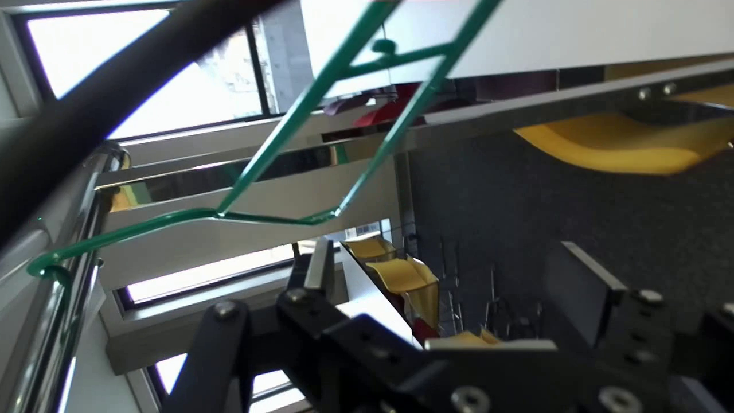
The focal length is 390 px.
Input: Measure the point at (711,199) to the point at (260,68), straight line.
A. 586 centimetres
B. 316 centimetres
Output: B
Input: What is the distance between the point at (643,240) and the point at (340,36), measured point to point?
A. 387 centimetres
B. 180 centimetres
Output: B
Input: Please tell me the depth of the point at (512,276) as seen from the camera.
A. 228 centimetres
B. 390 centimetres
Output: A
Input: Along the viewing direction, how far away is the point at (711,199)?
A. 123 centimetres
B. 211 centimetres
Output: A
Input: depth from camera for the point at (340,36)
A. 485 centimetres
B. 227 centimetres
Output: B
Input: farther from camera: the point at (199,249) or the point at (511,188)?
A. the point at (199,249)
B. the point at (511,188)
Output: A
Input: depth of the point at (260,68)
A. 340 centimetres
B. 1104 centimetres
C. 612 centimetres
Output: A
